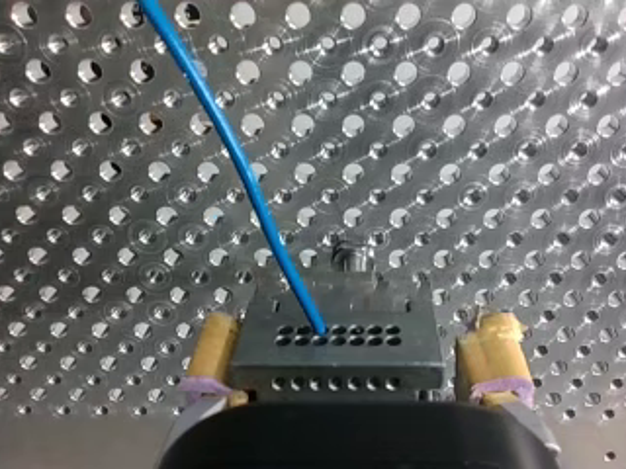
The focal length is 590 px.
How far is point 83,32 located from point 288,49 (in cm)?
7.6

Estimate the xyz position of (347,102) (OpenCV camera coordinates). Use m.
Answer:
(0.013, -0.051, 0.230)

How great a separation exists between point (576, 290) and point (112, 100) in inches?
8.38

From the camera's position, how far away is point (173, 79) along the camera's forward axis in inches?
9.10

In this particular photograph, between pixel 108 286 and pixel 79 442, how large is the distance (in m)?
0.104

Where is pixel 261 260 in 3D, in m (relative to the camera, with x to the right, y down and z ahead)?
(-0.023, 0.012, 0.265)

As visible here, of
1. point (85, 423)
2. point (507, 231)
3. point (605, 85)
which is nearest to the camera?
point (605, 85)

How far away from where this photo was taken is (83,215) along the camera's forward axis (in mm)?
261

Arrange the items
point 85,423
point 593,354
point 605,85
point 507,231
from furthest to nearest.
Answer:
point 85,423
point 593,354
point 507,231
point 605,85

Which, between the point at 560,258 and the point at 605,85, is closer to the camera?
the point at 605,85

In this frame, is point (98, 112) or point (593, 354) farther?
point (593, 354)

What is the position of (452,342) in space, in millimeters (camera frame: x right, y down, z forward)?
(67, 52, 278)

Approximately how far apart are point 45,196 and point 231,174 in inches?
3.16

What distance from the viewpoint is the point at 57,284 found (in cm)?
27.7

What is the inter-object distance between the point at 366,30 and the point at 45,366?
0.222 metres

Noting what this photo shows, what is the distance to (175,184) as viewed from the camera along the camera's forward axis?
25.1 centimetres

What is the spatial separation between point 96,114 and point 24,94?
2.8cm

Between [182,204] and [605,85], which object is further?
[182,204]

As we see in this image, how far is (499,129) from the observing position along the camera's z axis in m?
0.231

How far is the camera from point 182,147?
9.64 inches

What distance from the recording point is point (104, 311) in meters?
0.282

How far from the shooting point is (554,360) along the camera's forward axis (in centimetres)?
27.9

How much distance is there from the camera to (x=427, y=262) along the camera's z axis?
0.853ft
